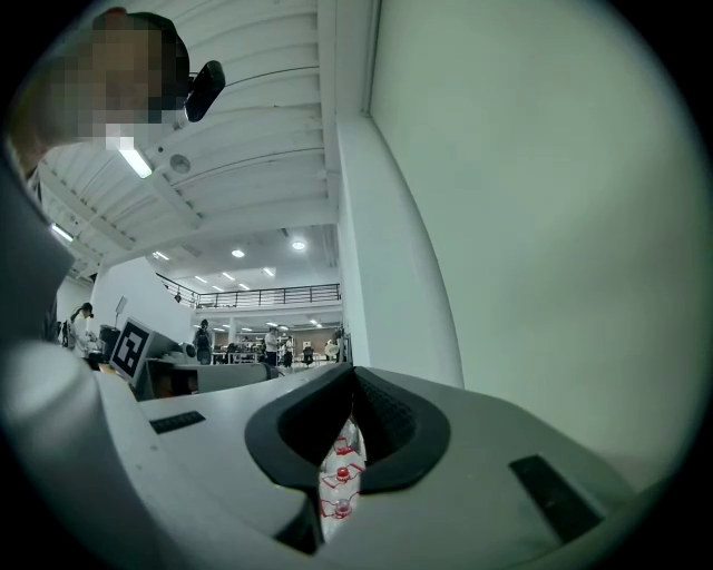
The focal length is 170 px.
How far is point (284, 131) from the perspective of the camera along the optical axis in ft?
3.350

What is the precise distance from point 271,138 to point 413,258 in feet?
5.011

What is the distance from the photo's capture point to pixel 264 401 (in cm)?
6.1

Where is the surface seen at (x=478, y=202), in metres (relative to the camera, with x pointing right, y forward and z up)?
(0.219, 0.238, 0.142)

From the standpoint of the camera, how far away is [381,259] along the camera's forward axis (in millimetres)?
432

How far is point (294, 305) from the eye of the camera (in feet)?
10.911

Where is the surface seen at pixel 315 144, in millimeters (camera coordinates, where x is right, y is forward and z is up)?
(-322, 1180, 1188)

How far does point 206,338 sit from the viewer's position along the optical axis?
2587 millimetres

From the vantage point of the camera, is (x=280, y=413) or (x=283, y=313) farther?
(x=283, y=313)

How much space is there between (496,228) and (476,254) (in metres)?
0.063

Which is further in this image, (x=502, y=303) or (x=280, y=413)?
(x=502, y=303)

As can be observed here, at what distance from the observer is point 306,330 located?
133.50 inches

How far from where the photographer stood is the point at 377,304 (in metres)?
0.392

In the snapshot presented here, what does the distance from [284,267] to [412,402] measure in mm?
3418

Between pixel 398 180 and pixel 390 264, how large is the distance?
1.136 feet

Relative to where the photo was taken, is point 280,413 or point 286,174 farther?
point 286,174

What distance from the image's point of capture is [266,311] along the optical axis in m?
3.288

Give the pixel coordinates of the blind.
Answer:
[535, 200]
